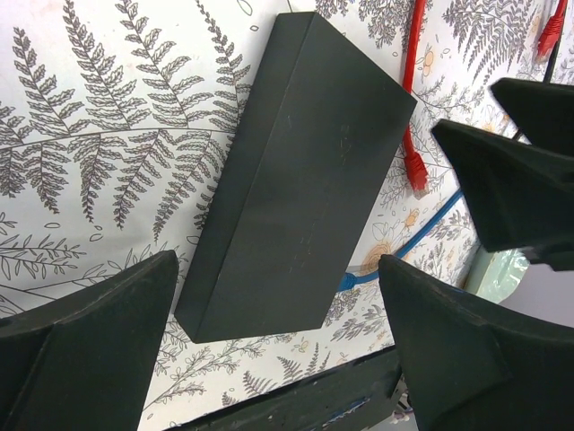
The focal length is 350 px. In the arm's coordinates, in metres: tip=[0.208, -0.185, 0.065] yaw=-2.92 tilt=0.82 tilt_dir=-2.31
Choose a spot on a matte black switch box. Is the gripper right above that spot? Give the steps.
Matte black switch box: at (326, 118)
Spot straight below the gripper: (245, 241)
Offset right in the picture ≈ 0.047 m
Offset up in the picture ≈ 0.051 m
Picture right, in the arm's axes = (cos(yaw), sin(yaw)) = (cos(-2.92), sin(-2.92)) = (-0.976, -0.220)
Picture up, in the arm's axes = (-sin(yaw), cos(yaw)) = (0.220, -0.976)
Move = offset right · picture right + offset up · picture up = 0.047 · (-0.976, -0.220) + 0.051 · (0.220, -0.976) = (-0.035, -0.060) m
Goal = tip + move = (0.208, -0.185) + (-0.035, -0.060) = (0.173, -0.245) m
Length of the move = √((-0.035)² + (-0.060)²) = 0.069 m
Lined up (within 0.02 m)? 0.069 ≥ 0.02, so no
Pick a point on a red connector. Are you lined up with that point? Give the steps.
Red connector: at (549, 38)
Spot straight below the gripper: (245, 241)
Offset right in the picture ≈ 0.355 m
Offset up in the picture ≈ 0.093 m
Picture right, in the arm's axes = (cos(yaw), sin(yaw)) = (cos(-2.92), sin(-2.92)) = (-0.976, -0.220)
Picture up, in the arm's axes = (-sin(yaw), cos(yaw)) = (0.220, -0.976)
Move = offset right · picture right + offset up · picture up = 0.355 · (-0.976, -0.220) + 0.093 · (0.220, -0.976) = (-0.326, -0.169) m
Goal = tip + move = (0.208, -0.185) + (-0.326, -0.169) = (-0.118, -0.354) m
Length of the move = √((-0.326)² + (-0.169)²) = 0.367 m
Lined up (within 0.02 m)? 0.367 ≥ 0.02, so no
